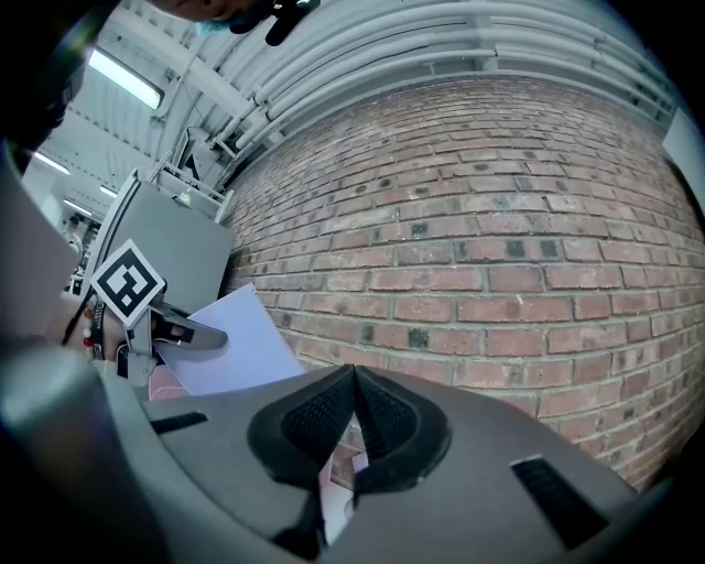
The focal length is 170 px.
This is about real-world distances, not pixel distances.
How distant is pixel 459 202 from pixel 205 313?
1.746ft

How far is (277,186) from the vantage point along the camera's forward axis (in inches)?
31.63

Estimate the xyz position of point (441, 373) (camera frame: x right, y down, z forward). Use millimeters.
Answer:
(158, 166, 256)

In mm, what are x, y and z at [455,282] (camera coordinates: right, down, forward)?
(196, 2, 289)

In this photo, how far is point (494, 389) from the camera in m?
0.204

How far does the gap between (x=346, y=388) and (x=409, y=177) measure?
1.649 ft

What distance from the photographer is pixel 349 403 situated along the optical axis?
9.6cm

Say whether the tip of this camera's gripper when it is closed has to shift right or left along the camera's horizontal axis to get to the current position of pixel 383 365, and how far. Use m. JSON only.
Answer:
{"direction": "right", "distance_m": 0.069}

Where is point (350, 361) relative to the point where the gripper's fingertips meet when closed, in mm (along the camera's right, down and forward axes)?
(2, 122, 236)

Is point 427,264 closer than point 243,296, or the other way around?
point 243,296

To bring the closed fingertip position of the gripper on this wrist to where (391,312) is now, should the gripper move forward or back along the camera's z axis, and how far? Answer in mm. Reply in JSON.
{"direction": "forward", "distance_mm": 227}

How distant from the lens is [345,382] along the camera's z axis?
0.306ft

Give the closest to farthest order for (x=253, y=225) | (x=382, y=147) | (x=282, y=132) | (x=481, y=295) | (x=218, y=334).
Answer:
(x=218, y=334), (x=481, y=295), (x=382, y=147), (x=253, y=225), (x=282, y=132)

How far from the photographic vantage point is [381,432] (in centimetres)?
7.2

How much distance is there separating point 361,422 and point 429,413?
0.202 feet

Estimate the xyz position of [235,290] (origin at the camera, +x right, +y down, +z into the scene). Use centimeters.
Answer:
(-55.6, 4.1, 69.1)

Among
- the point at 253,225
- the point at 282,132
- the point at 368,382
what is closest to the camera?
the point at 368,382

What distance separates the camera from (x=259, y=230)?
730mm

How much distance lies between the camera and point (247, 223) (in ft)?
2.789

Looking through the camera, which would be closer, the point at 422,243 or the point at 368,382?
the point at 368,382

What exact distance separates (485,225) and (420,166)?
25.4cm

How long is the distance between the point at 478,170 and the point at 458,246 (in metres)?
0.238

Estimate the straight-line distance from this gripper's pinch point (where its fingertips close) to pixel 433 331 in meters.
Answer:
0.241

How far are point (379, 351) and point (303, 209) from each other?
1.812 ft

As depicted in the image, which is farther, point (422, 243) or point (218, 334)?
point (422, 243)

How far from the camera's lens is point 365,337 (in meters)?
0.344

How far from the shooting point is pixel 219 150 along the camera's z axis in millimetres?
1203
